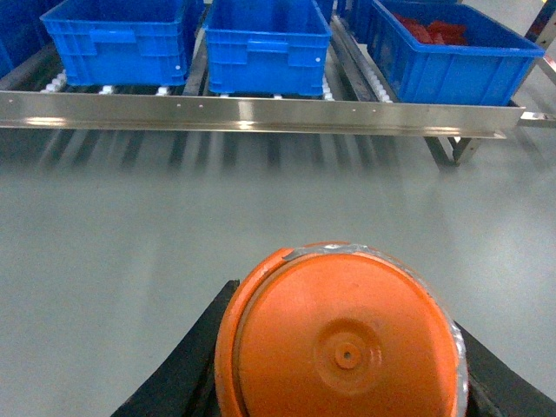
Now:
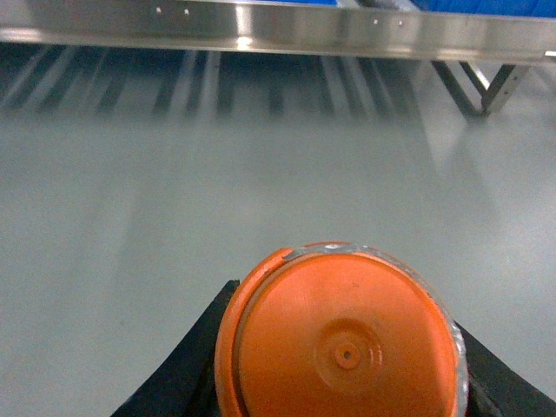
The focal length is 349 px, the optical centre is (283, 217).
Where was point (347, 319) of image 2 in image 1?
moved
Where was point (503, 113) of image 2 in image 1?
[471, 162]
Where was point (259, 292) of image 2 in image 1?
on the gripper
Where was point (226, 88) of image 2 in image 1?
[230, 138]
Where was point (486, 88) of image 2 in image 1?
[457, 142]
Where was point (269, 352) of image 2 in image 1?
moved
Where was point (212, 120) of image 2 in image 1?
[218, 171]
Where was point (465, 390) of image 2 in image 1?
on the gripper
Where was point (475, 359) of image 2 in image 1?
on the gripper
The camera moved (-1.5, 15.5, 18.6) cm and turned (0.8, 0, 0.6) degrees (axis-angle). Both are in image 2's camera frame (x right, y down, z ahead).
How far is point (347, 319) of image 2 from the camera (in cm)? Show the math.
Match in image 1: it moved, so can't triangulate
Estimated depth ≈ 6.4 cm
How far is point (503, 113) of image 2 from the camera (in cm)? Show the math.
Match in image 1: (471, 162)
Lens distortion: small
With the camera's turn undone = (471, 162) rotated by (-0.8, 0, -0.6) degrees = (470, 165)
Shift in y = 165 - 113 = 52 px
Pixels from centre = 165 - 217 = -52 px
Depth = (focal length · move down - pixels from centre · move ahead) / shift = (349 · 15.5 - (-52) · 18.6) / 52 = (5409.5 - (-967.2)) / 52 = 6376.7 / 52 = 122.6 cm
